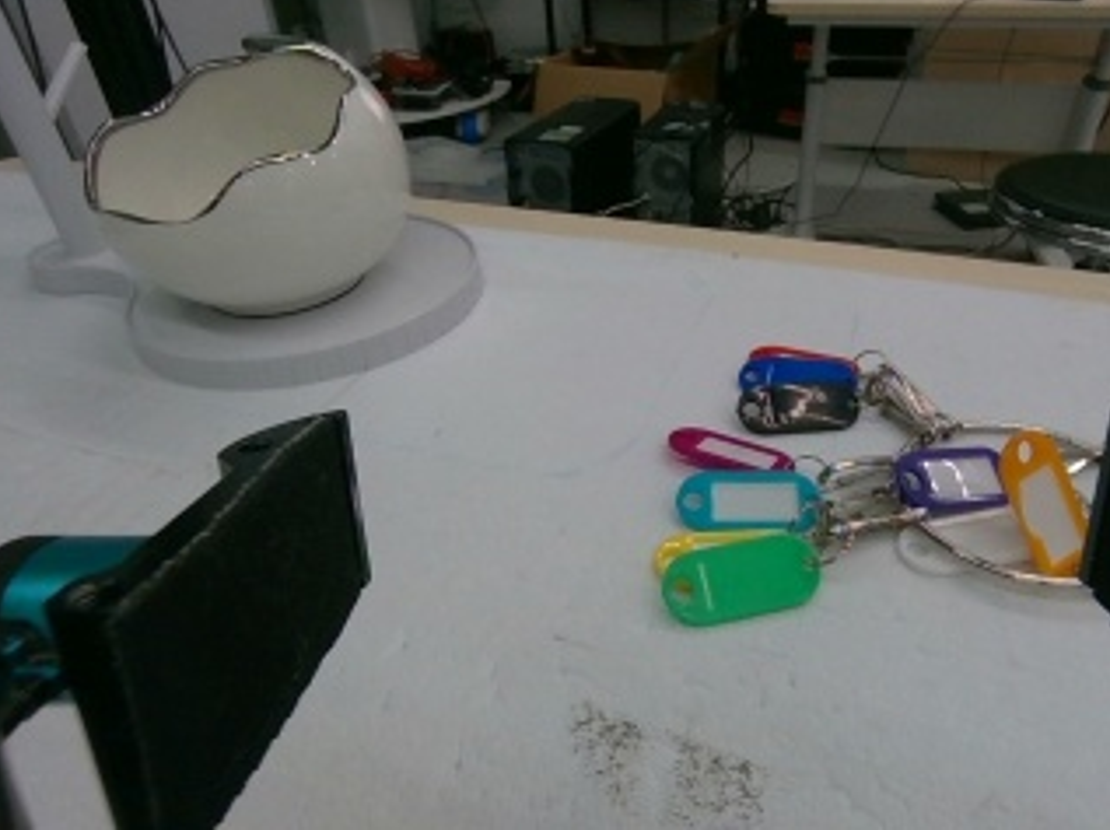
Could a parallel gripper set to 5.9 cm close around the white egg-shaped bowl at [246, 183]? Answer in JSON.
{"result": false}
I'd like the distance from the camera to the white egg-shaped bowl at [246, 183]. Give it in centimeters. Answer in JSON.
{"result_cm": 28.8}
